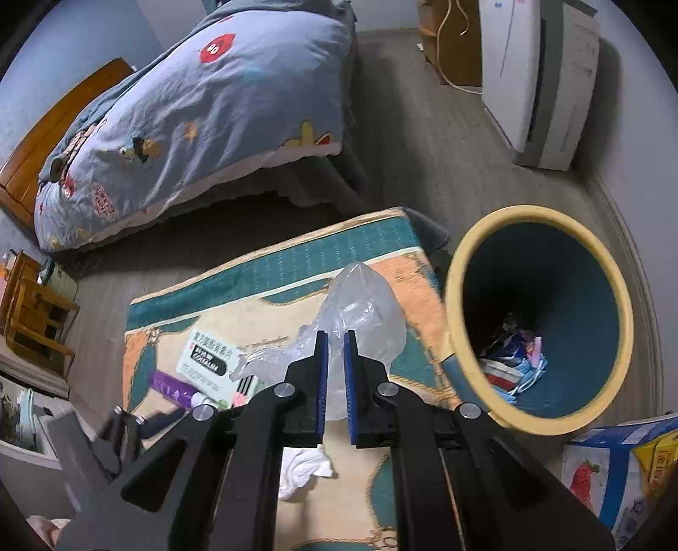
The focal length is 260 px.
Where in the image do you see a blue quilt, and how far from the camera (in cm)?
(191, 119), 35.4 cm

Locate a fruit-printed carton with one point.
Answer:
[610,471]

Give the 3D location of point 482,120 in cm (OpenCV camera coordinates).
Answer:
(55.3, -59.3, 73.6)

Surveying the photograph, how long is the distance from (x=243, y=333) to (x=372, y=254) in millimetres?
187

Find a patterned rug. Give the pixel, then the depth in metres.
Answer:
(276, 263), 0.340 metres

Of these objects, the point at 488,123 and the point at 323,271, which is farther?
the point at 488,123

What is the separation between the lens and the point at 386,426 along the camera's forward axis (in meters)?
0.068

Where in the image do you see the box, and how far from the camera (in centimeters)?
(212, 360), 27.9 centimeters

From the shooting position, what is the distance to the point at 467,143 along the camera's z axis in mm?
690

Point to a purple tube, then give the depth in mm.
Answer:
(174, 388), 263 mm

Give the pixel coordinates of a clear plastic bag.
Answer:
(360, 314)

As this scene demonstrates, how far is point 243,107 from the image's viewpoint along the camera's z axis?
0.309m

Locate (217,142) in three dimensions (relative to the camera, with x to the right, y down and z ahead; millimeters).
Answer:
(-200, -230, 367)

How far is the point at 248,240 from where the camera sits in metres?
0.705

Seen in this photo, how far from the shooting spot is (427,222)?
1.299 ft

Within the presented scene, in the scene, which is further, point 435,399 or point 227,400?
point 227,400

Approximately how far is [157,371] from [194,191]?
1.217 ft

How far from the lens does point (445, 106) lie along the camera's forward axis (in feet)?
2.679

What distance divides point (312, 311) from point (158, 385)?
239 mm

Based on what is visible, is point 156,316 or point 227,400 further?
point 156,316

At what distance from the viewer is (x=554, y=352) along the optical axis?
1.004 ft

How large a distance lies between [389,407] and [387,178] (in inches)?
27.67

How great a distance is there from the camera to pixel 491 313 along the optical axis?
0.363 meters
